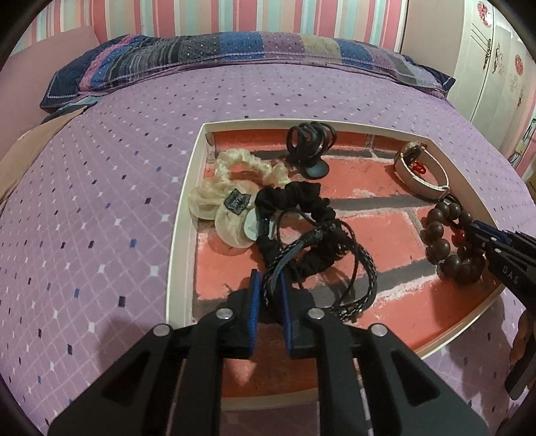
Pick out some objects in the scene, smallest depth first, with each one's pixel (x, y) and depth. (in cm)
- brick-patterned tray: [427, 311], 11.6 cm
- black coiled hair tie: [330, 238], 13.5 cm
- black scrunchie: [306, 195], 14.3 cm
- cream scrunchie: [205, 201], 14.4 cm
- black coiled hair tie: [306, 143], 17.9 cm
- white wristwatch: [411, 152], 19.6 cm

